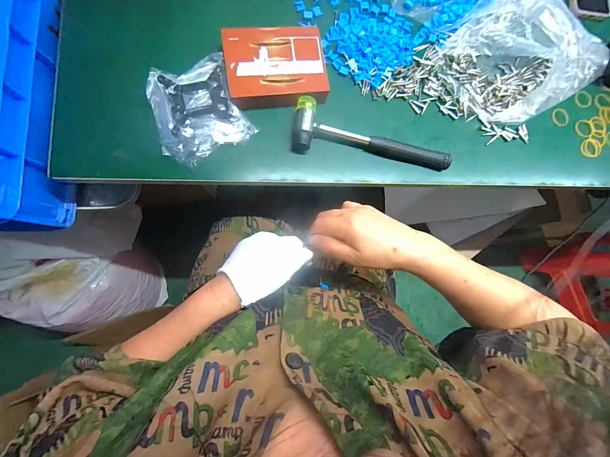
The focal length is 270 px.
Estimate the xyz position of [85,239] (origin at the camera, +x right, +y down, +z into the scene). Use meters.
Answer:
(-0.555, 0.027, 0.688)

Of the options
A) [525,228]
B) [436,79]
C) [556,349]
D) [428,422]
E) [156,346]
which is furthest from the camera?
[525,228]

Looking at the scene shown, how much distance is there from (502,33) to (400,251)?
395 millimetres

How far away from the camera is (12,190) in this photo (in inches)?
12.69

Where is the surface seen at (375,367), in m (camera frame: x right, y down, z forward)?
(0.066, 0.129, 0.252)

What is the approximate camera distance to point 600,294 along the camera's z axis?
1.391m

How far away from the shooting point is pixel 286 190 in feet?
1.788

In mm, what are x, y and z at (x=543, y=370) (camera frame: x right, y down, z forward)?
(224, 134, 256)

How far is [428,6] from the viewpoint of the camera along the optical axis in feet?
1.508

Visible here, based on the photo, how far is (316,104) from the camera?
403 mm

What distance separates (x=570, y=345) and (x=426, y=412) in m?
0.188

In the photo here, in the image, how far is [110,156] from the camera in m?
0.370

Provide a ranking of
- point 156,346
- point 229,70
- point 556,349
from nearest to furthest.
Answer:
point 556,349
point 156,346
point 229,70

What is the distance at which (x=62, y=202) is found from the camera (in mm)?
406

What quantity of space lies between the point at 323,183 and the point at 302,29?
223mm

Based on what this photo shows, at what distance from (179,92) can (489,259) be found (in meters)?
1.452

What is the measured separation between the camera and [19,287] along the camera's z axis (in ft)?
2.155

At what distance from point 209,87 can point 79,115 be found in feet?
0.564

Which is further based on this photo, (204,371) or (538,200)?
(538,200)

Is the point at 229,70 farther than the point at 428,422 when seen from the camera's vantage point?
Yes

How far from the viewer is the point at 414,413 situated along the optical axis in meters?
0.215

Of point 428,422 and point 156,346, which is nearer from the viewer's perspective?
point 428,422

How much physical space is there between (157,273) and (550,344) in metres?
1.088
